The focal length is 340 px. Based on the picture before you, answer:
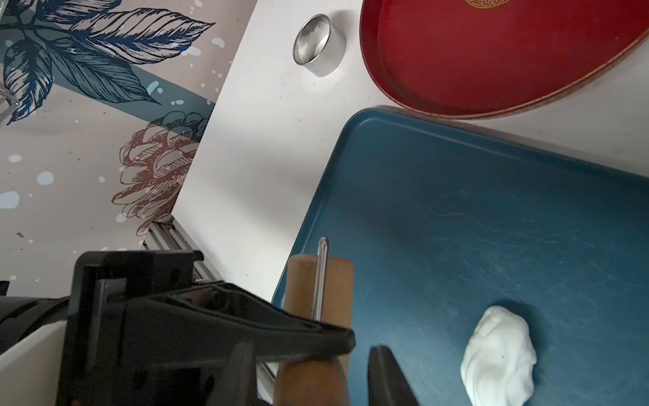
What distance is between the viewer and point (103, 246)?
702 mm

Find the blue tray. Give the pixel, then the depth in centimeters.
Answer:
(601, 238), 23.0 centimeters

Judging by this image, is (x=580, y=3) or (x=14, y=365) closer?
(x=14, y=365)

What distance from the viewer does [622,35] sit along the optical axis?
0.24 m

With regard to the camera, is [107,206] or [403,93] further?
[107,206]

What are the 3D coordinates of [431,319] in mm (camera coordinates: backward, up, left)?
(-295, -90, -90)

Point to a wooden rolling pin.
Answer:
(337, 299)

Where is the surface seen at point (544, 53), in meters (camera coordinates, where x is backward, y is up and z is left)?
(-0.274, 0.117, -0.184)

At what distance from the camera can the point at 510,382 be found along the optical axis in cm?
23.2

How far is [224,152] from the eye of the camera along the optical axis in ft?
1.96

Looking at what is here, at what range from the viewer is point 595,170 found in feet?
0.78

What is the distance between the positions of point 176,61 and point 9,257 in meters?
0.44

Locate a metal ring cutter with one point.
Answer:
(319,44)

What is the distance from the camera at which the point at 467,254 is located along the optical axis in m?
0.29

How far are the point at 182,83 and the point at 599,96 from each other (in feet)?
2.22

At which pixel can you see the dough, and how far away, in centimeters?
(499,366), 23.8 centimeters

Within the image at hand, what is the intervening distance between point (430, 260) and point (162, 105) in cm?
60.5

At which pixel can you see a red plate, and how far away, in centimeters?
(549, 1), 27.8 centimeters

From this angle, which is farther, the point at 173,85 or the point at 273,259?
the point at 173,85

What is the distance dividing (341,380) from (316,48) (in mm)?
417

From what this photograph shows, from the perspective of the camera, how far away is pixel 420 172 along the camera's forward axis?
32.9 cm

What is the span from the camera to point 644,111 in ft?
0.75
